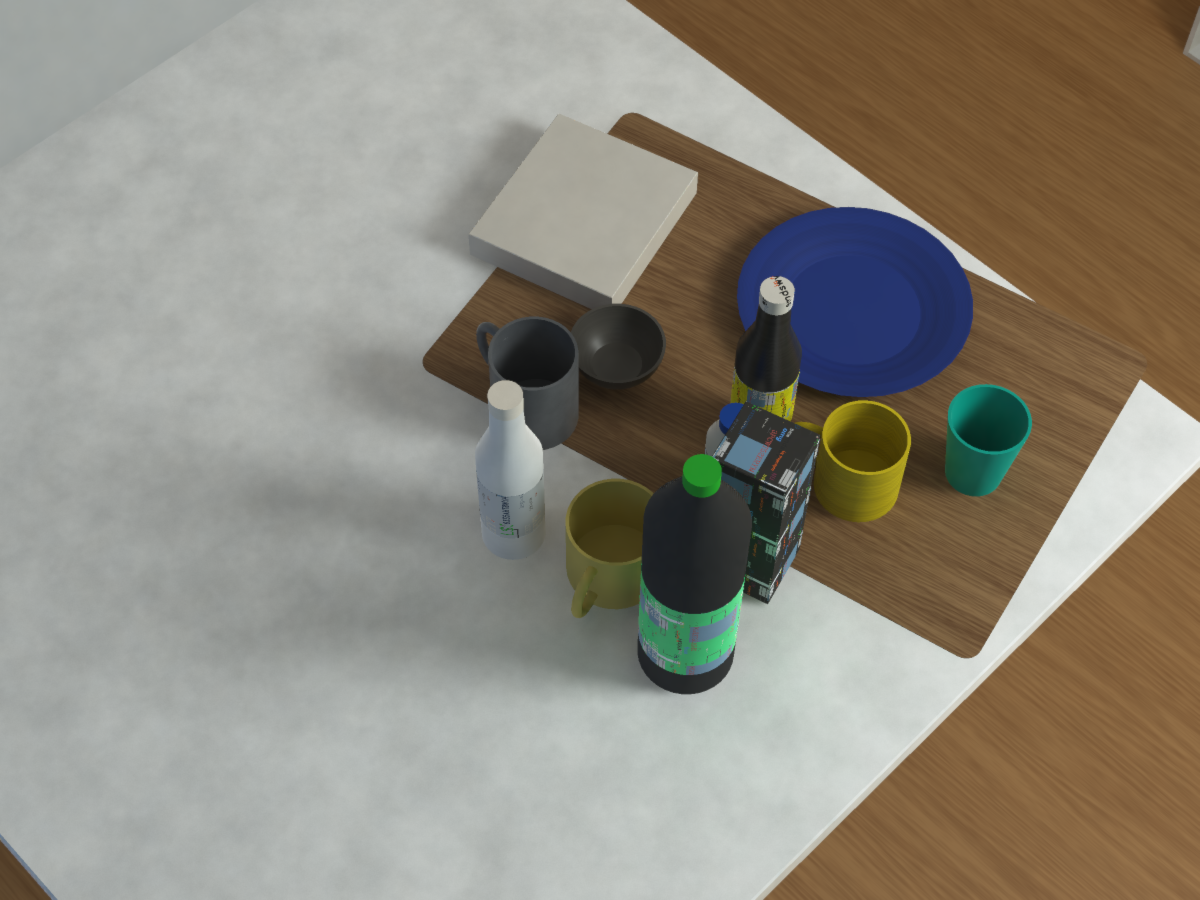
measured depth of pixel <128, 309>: 2.02 m.
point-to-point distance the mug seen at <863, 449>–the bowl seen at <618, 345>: 0.27 m.
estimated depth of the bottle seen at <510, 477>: 1.75 m.
